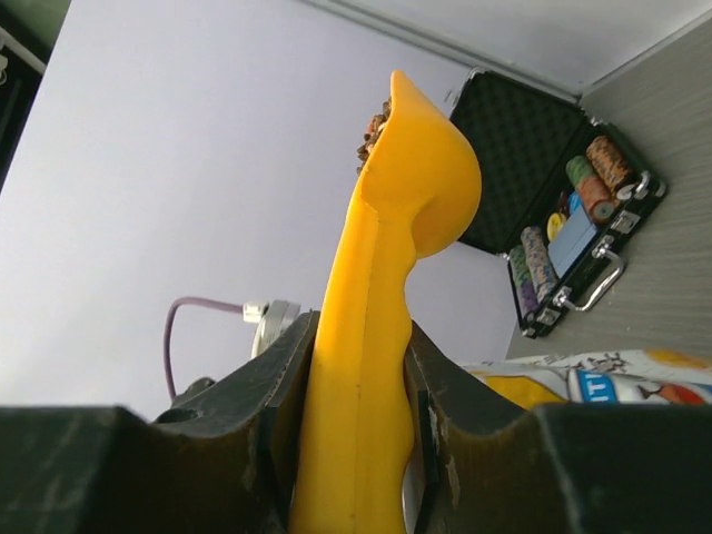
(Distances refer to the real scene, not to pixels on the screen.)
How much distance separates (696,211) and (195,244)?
0.742m

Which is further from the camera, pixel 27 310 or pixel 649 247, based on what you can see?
pixel 27 310

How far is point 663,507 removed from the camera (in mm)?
30

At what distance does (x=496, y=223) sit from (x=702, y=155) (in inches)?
14.50

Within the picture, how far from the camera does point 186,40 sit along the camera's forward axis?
0.851 m

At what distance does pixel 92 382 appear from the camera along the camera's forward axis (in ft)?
2.735

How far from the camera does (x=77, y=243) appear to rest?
2.718ft

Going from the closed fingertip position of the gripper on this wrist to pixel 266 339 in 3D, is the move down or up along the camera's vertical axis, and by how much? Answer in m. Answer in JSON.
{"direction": "down", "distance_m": 0.038}

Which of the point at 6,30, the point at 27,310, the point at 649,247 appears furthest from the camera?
the point at 6,30

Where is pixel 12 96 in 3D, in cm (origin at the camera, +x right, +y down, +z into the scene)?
(-150.2, -74.7, 211.2)

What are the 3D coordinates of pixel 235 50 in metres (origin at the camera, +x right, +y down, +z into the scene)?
(-0.216, -0.388, 0.863)

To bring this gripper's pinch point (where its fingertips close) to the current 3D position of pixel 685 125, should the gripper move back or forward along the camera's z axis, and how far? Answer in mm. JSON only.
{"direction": "forward", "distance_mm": 437}

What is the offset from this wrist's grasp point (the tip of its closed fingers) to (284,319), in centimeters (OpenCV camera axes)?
(-5.4, 2.3, 21.8)

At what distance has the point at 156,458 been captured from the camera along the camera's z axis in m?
0.042

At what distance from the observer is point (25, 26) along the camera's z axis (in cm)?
203.6

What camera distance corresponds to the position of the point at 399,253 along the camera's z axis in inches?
5.32

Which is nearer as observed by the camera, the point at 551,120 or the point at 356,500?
the point at 356,500

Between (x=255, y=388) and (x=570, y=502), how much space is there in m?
0.064

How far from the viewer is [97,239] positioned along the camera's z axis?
0.833 meters

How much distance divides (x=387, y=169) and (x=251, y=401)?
0.096 metres

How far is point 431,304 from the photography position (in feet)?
3.016

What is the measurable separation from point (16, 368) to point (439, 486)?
961mm

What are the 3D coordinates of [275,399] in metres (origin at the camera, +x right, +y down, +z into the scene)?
(-0.014, 0.022, 0.081)

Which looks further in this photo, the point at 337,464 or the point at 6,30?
the point at 6,30

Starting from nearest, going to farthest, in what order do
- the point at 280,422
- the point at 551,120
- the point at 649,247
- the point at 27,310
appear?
the point at 280,422 → the point at 649,247 → the point at 551,120 → the point at 27,310

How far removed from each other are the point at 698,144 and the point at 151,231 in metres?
0.818

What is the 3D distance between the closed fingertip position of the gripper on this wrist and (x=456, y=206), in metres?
0.055
